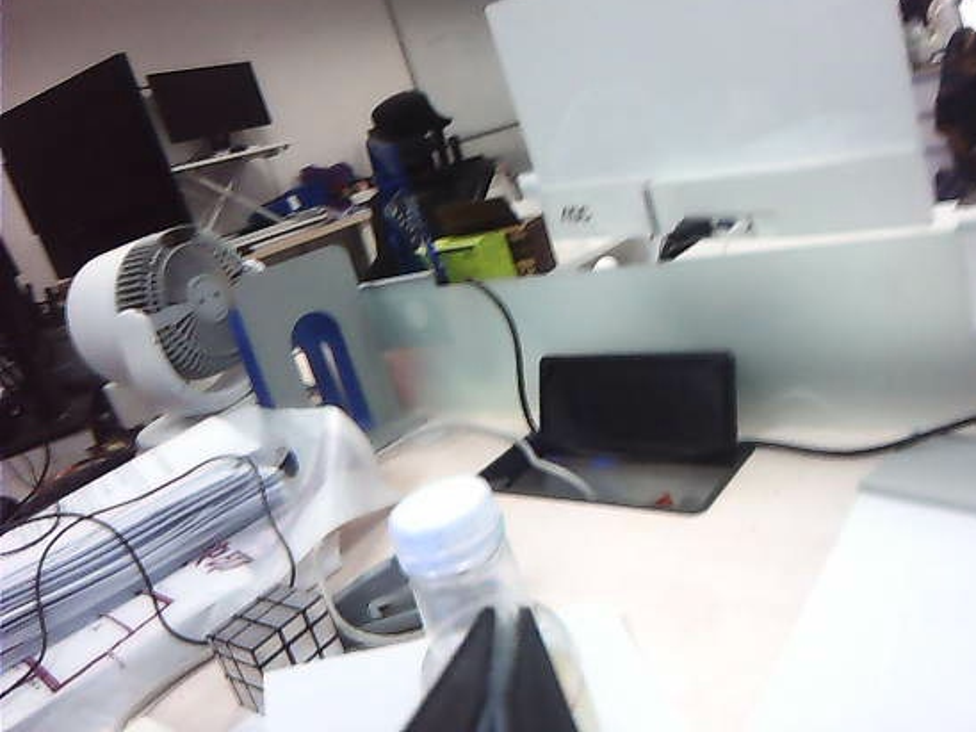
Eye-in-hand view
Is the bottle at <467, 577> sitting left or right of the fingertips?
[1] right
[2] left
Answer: [2] left
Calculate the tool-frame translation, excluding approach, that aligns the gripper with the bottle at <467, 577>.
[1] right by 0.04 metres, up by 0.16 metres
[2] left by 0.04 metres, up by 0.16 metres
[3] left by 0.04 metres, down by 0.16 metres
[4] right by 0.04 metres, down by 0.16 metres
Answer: [3] left by 0.04 metres, down by 0.16 metres
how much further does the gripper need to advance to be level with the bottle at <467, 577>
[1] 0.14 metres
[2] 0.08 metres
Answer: [1] 0.14 metres
